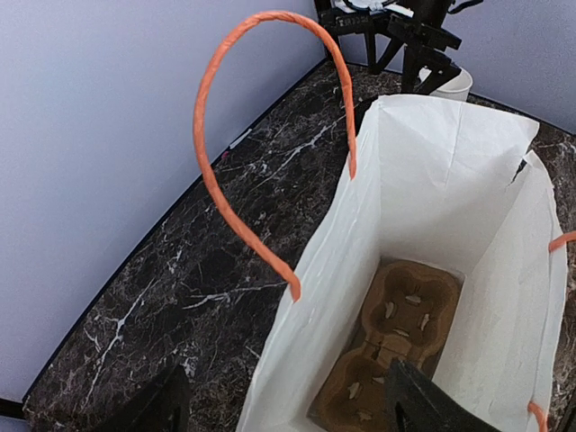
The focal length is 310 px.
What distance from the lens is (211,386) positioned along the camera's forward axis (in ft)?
1.21

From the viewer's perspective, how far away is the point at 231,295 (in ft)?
1.43

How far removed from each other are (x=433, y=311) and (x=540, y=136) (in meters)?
0.41

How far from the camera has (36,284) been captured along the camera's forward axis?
0.42 meters

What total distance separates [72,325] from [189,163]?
41.8 cm

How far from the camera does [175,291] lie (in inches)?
18.45

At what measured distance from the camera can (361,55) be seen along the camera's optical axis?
0.72 metres

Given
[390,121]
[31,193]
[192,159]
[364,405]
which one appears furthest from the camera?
[192,159]

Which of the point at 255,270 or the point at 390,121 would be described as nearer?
the point at 390,121

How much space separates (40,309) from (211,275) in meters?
0.35

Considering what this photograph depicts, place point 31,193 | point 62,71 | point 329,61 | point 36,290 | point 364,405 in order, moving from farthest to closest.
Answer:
1. point 329,61
2. point 36,290
3. point 31,193
4. point 62,71
5. point 364,405

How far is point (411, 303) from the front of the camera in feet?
1.11

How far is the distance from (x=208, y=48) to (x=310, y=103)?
243mm

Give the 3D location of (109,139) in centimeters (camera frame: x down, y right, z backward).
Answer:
(-12.9, -28.4, -44.8)

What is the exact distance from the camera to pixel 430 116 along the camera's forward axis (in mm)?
180

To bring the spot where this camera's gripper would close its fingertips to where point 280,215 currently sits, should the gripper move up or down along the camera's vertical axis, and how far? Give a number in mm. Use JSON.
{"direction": "up", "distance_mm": 56}

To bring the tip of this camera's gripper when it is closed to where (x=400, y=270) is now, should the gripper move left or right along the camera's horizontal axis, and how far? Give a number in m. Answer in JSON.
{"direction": "right", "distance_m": 0.139}

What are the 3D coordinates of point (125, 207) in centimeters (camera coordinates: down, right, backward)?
(-1.8, -28.6, -52.2)

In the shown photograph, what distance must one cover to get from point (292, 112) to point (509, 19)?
498 millimetres

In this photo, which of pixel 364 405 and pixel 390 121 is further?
pixel 364 405

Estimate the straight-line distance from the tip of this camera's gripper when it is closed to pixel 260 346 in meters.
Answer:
0.32

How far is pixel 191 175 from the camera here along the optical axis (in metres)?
0.61

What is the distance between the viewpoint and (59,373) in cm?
43.5

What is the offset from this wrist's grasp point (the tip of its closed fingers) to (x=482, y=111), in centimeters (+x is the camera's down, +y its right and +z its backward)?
(-12.1, 12.6, -6.7)

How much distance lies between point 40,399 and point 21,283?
249 mm

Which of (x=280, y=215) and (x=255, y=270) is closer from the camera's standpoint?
(x=255, y=270)

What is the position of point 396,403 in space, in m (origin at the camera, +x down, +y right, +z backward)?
(0.061, 0.038, -0.084)
